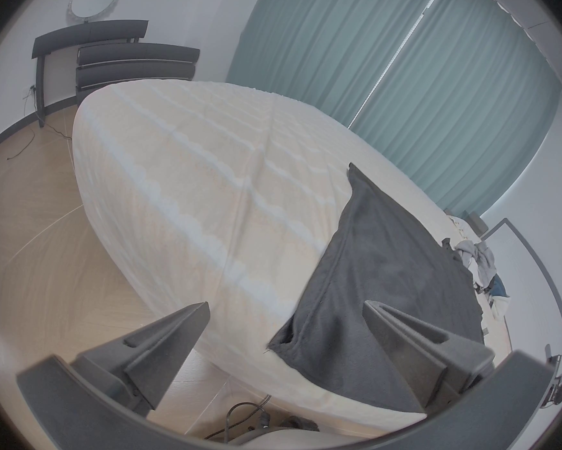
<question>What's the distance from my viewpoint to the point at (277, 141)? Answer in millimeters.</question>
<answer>Around 284 mm.</answer>
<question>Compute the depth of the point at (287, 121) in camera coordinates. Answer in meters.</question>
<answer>Around 0.424 m.</answer>
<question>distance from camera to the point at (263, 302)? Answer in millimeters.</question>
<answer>Around 115 mm.</answer>
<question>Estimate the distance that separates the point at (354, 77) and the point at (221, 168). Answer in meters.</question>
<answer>Around 1.726 m.</answer>
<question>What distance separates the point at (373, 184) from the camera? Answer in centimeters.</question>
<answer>Around 35.6 cm.</answer>
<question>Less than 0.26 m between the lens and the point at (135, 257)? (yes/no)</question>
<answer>Yes.</answer>
